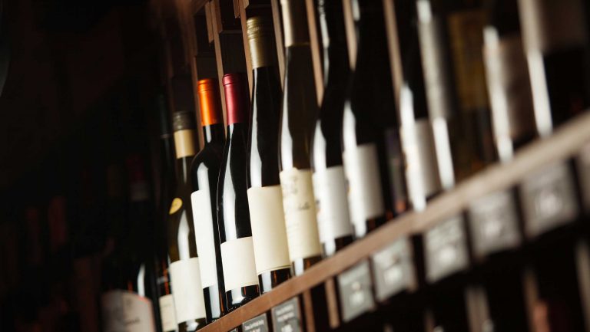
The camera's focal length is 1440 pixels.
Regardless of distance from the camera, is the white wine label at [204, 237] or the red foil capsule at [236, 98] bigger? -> The white wine label
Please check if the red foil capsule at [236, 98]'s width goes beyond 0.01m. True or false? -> True
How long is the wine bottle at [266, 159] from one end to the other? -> 0.33m
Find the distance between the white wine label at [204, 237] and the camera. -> 1.83m
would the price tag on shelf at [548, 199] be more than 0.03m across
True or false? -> True
